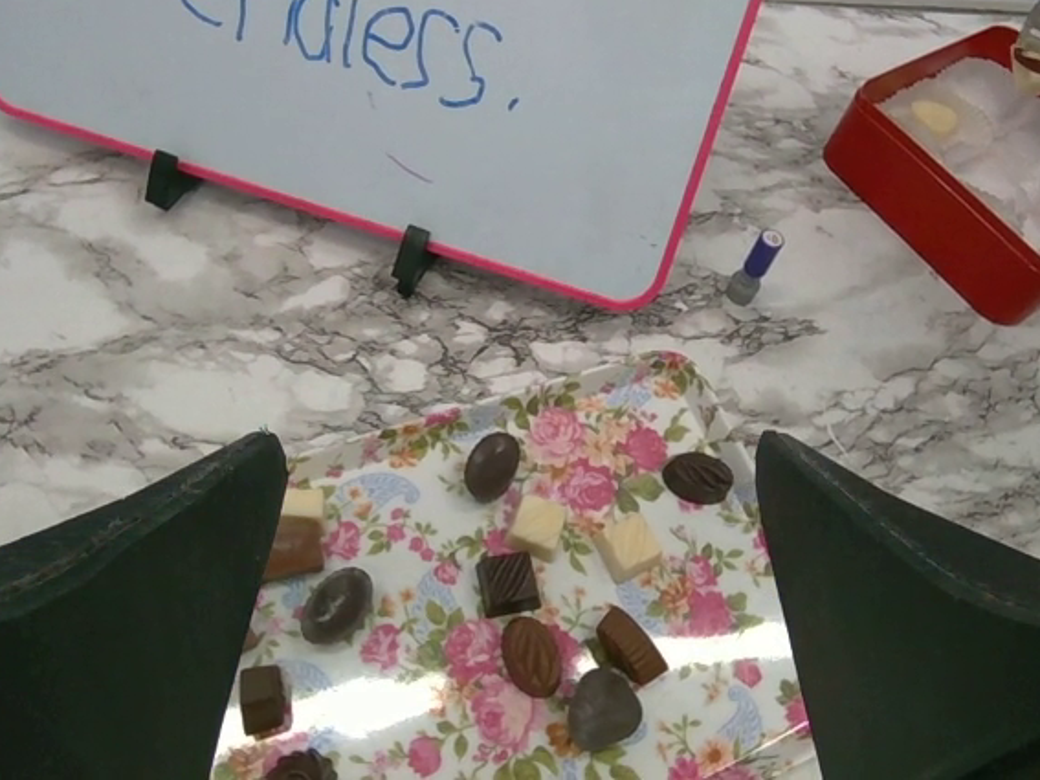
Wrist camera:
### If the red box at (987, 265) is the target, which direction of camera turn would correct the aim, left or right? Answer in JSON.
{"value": "right"}

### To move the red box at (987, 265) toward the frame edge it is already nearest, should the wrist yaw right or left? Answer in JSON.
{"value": "left"}

